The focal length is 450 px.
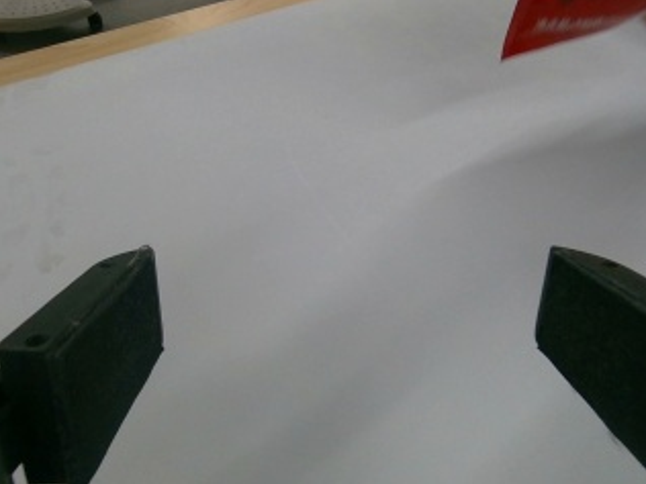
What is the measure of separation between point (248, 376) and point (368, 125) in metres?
0.184

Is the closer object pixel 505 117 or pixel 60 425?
pixel 60 425

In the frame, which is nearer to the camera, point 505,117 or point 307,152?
point 307,152

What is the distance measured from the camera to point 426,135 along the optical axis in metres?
0.289

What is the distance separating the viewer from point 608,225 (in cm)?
24.5

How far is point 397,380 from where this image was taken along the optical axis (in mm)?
182

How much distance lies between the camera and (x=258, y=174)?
0.258 m

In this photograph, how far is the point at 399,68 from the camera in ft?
1.124

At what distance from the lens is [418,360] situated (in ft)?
0.620

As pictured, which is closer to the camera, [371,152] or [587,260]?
[587,260]

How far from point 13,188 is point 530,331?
279mm

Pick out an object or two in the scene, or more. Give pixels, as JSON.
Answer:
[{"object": "red packet", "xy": [573, 21]}]

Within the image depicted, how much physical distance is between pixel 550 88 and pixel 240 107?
0.227m

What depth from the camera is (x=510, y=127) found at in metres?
0.298

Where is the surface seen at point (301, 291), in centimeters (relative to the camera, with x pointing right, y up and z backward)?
(-1.0, -2.3, -20.8)

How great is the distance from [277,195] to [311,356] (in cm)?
9.9

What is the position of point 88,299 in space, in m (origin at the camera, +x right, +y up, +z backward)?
(-0.039, -0.010, -0.072)

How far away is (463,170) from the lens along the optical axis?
10.60 inches
